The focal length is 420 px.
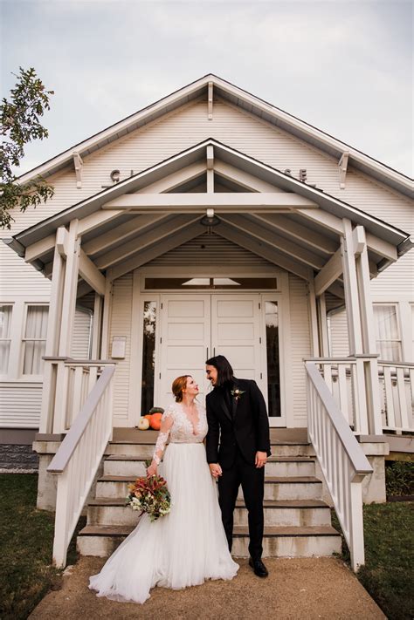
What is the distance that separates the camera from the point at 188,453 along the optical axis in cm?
370

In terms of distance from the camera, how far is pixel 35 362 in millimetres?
9477

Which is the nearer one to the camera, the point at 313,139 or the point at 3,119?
the point at 3,119

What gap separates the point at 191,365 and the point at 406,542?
4.38 meters

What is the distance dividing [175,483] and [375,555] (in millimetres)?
1950

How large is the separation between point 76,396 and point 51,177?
21.9 feet

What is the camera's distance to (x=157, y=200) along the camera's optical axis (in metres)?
6.00

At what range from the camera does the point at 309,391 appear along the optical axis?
17.8 feet

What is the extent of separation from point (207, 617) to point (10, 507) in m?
3.71

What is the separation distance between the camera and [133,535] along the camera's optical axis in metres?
3.51

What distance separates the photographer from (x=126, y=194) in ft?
19.9

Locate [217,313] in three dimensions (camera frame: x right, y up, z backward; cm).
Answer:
(20, -6, -788)

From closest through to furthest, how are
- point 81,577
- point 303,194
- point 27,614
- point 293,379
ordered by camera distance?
point 27,614 → point 81,577 → point 303,194 → point 293,379

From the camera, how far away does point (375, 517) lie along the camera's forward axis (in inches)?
186

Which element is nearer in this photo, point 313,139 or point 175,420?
point 175,420

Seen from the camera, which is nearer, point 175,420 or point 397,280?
point 175,420

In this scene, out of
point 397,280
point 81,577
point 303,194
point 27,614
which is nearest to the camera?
point 27,614

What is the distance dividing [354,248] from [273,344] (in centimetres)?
260

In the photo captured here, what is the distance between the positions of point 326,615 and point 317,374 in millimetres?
2673

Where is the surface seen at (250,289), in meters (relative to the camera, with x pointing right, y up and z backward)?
(0.82, 0.40, -8.02)

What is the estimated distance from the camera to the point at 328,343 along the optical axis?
27.3 feet

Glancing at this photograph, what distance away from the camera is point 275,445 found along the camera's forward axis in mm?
5238

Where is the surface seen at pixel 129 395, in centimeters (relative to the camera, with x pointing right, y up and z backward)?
(-140, -155, -766)
